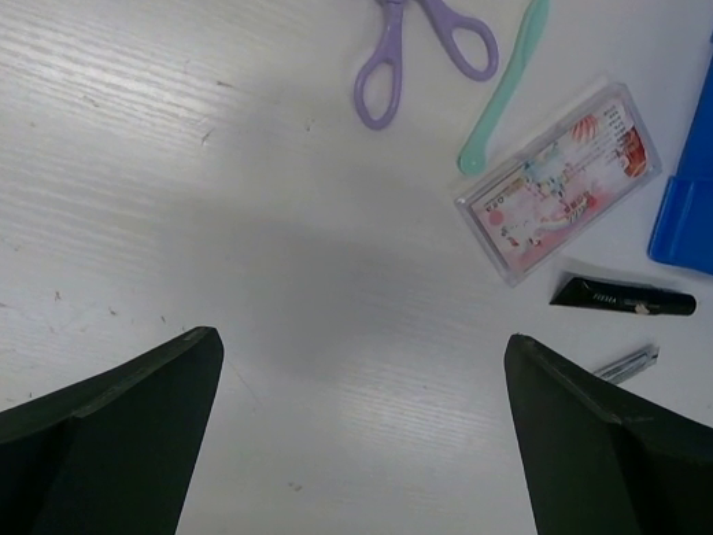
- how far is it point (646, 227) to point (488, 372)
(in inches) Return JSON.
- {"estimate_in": 5.4}
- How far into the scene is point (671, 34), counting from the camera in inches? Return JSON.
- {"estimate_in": 12.1}
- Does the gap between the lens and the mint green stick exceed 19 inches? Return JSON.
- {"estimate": false}
